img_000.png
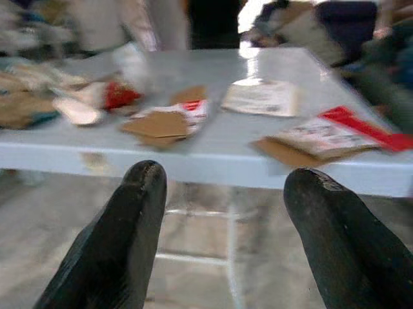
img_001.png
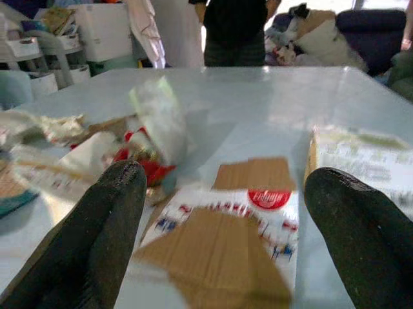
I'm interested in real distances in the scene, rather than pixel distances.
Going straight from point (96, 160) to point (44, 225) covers 7.7cm.
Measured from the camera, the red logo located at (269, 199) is 21.5cm away.
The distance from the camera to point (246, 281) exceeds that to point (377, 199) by 9.0cm.
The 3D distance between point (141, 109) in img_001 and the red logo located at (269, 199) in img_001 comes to 16.1cm.
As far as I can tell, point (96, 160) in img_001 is 27.4cm from the camera.
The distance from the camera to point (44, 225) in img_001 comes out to 22.7cm.
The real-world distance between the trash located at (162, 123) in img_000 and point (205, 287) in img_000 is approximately 74.7cm.
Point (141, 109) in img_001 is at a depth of 27.9cm.
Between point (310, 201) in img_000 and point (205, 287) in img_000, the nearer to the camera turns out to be point (310, 201) in img_000.
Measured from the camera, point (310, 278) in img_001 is 17.1cm away.
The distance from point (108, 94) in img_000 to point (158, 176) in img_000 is 35.9cm.
